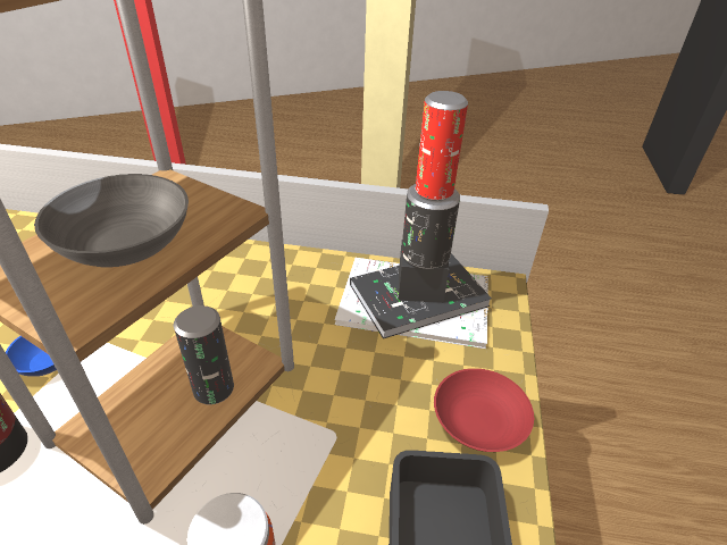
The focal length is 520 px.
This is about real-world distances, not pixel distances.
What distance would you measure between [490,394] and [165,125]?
1.880 m

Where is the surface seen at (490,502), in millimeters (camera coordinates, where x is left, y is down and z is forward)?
(-141, 256, 583)

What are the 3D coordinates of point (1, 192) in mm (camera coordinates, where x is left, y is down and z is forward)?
(712, -158, 1029)

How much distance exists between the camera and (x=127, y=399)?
683mm

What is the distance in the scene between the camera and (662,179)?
8.249 feet

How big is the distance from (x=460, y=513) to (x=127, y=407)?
1.420ft

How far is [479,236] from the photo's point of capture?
910 mm

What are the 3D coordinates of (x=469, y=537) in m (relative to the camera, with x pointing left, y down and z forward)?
(-0.116, 0.289, 0.570)

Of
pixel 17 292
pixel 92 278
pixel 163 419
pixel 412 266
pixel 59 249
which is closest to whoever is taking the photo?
pixel 17 292

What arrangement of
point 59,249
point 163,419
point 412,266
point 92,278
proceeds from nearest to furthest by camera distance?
1. point 59,249
2. point 92,278
3. point 163,419
4. point 412,266

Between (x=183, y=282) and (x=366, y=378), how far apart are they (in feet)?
1.081

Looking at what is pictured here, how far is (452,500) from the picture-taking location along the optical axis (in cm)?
60.2

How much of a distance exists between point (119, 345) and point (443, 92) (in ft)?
1.897

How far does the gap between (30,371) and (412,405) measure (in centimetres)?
50.8

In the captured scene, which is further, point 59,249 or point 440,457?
point 440,457

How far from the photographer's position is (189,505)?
591 mm

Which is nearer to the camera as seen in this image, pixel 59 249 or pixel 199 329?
pixel 59 249

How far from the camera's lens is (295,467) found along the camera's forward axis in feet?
2.068

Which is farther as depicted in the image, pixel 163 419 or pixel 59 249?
pixel 163 419

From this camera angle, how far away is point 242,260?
3.049ft

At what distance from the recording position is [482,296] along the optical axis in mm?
830

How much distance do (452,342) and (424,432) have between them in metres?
0.165

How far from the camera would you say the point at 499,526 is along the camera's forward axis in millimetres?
538
